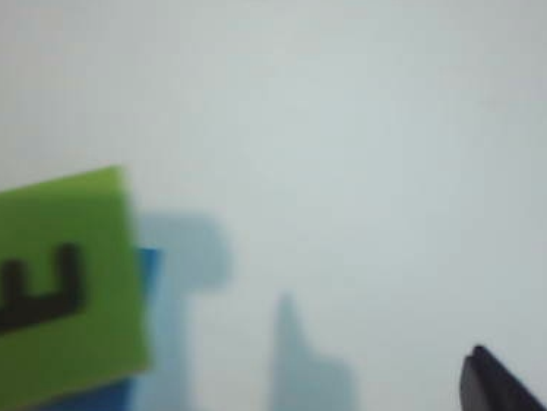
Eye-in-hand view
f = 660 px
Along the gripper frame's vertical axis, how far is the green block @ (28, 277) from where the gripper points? Go 30 mm down.
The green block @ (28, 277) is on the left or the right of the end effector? Looks like left.
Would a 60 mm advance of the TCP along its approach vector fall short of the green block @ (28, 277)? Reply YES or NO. NO
